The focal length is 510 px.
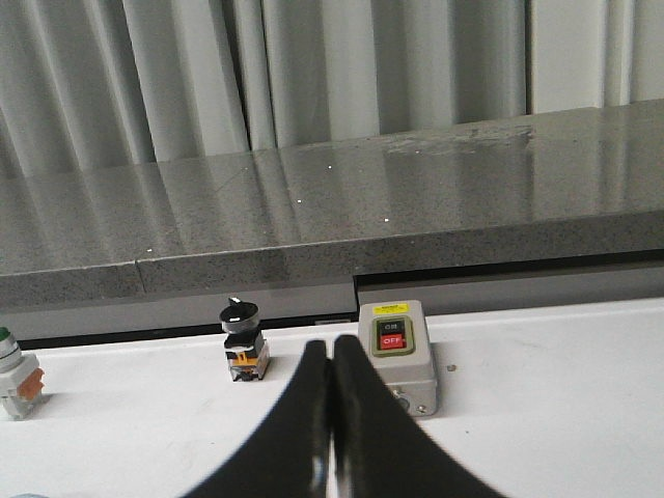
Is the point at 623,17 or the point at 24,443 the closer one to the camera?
the point at 24,443

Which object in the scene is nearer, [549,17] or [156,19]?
[549,17]

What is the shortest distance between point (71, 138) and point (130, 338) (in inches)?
29.86

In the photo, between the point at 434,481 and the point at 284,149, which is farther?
the point at 284,149

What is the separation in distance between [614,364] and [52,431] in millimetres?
474

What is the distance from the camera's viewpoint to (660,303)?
19.52 inches

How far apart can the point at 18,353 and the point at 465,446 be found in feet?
1.278

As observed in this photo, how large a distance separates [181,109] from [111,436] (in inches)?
33.17

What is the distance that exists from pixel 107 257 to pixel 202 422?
0.758 feet

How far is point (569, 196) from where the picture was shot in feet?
1.758

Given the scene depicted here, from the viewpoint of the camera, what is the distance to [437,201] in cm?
58.5

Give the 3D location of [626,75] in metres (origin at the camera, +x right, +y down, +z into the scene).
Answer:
(0.565, -0.307, 0.980)

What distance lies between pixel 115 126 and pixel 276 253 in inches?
31.77

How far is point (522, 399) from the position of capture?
15.56 inches

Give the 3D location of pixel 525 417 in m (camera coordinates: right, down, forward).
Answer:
(0.144, 0.132, 0.377)

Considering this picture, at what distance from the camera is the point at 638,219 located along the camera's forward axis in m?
0.469

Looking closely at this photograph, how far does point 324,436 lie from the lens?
7.5 cm

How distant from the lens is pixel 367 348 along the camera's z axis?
40.3 cm

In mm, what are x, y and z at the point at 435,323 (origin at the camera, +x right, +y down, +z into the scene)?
(108, 87, 517)

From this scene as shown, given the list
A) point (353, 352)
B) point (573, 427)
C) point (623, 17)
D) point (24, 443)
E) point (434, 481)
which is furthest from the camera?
point (623, 17)

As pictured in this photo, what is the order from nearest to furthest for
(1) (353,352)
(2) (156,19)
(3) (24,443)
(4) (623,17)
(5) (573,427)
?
(1) (353,352)
(5) (573,427)
(3) (24,443)
(4) (623,17)
(2) (156,19)

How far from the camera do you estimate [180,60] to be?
1088 mm

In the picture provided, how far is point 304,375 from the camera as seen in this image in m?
0.093
